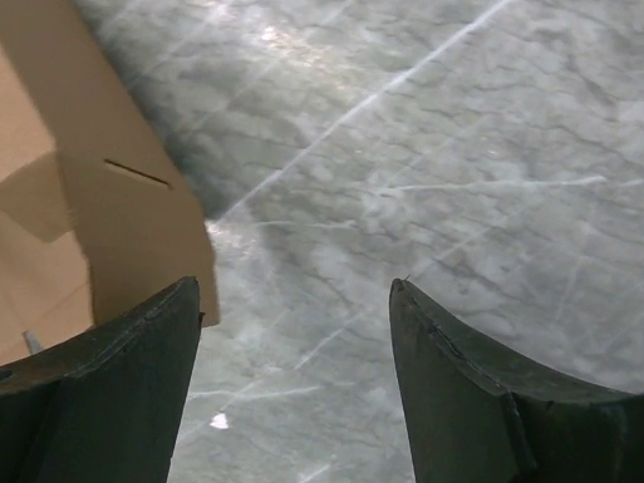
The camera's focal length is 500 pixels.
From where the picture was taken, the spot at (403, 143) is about 0.216 meters away.
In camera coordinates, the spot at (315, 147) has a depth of 0.222 meters.
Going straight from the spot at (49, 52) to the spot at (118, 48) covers 0.071 meters.
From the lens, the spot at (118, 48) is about 0.229 meters away.
